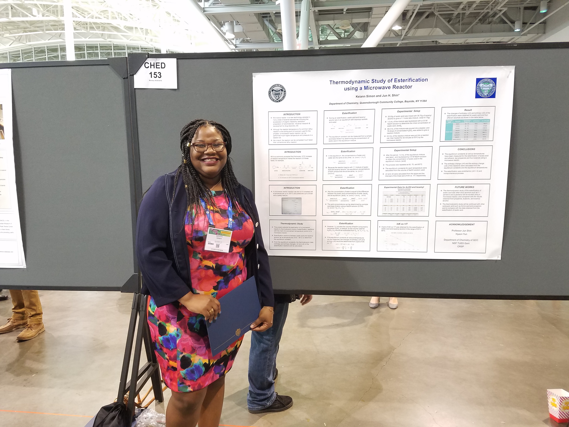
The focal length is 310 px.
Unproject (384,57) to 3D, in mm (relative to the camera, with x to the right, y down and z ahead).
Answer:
(431, -670, 1315)

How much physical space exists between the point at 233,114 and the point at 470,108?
1.04 meters

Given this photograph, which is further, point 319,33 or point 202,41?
point 202,41

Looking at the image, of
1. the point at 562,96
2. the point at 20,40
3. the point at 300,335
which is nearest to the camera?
the point at 562,96

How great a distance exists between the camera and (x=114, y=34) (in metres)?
12.9

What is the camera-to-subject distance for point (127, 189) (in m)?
1.46

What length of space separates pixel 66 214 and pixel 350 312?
2.65 meters

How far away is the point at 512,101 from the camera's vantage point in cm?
131

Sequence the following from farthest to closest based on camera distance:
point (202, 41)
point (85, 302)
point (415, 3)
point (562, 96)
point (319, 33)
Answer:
1. point (202, 41)
2. point (319, 33)
3. point (415, 3)
4. point (85, 302)
5. point (562, 96)

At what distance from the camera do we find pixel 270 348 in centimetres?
176

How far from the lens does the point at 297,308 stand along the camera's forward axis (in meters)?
3.33

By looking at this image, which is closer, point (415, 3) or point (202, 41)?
point (415, 3)

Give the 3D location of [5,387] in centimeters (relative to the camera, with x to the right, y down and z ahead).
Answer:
(-188, 117, 206)

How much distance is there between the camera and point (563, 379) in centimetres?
212

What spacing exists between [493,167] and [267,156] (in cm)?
101

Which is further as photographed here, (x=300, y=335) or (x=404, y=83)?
(x=300, y=335)

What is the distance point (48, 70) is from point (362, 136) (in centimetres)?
147

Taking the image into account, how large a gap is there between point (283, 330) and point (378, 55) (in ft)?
7.41

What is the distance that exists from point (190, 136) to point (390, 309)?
2.91 m

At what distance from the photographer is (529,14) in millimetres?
6137

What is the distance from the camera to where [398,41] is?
712 centimetres

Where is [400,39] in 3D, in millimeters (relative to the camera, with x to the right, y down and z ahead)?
(2608, -3904, 6883)

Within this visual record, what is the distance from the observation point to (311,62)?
1337 millimetres
